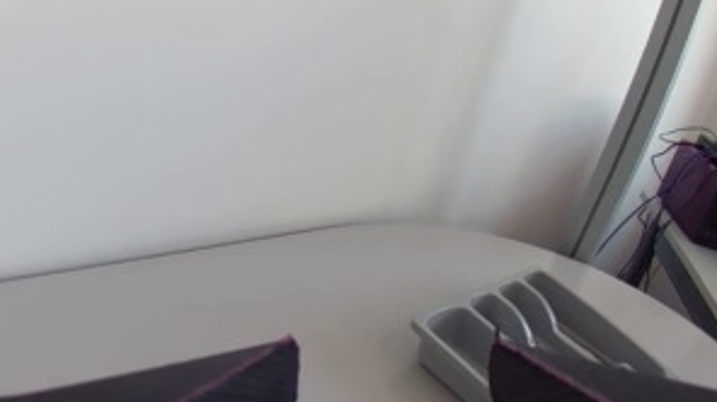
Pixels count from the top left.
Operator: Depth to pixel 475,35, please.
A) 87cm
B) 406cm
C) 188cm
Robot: A
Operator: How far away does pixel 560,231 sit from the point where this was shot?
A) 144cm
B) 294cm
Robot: A
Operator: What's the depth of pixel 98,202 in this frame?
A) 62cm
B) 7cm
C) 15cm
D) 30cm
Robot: A
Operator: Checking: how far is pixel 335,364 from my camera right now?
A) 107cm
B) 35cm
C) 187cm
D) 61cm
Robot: D
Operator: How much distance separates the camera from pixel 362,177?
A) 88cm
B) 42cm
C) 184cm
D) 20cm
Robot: A
